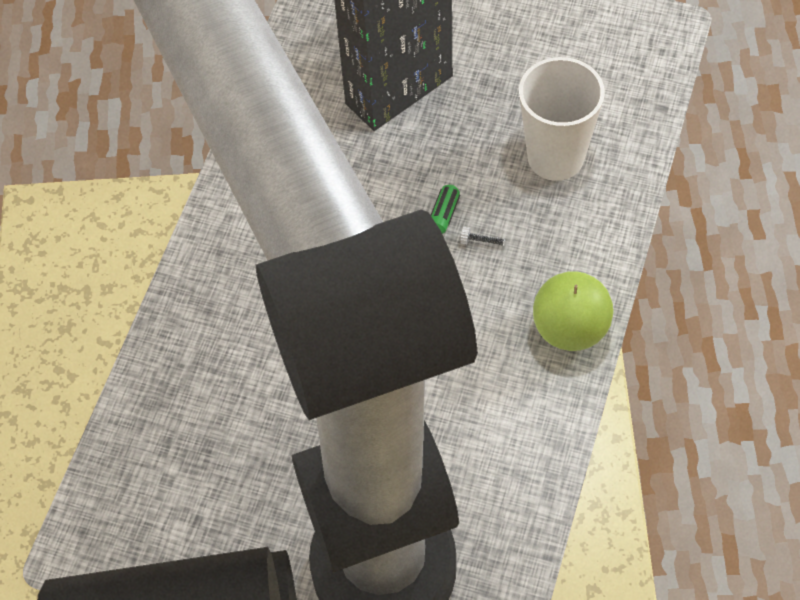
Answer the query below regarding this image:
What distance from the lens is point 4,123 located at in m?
2.15

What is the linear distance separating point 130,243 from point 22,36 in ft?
3.26

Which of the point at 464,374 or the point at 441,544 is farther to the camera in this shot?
the point at 464,374

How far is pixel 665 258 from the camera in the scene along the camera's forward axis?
2.01m

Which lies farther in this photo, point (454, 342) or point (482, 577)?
point (482, 577)

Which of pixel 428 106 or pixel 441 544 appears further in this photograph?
pixel 428 106

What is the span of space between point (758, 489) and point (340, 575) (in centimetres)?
84.4

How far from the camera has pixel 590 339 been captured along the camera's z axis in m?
1.23

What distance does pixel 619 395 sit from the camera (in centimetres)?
124.1

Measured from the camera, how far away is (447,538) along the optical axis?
1.15 meters

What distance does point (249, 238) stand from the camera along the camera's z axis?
1323 mm

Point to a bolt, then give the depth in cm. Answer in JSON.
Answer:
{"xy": [478, 237], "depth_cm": 130.5}

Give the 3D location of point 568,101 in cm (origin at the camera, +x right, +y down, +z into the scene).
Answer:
(13.9, -16.4, 132.4)

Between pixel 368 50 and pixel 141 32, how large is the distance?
1.01m

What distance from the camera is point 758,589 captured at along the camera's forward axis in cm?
179.1

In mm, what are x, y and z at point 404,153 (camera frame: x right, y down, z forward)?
(4, -124, 1360)

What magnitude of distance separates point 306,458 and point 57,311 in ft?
1.18

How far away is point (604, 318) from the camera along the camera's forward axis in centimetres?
122.5
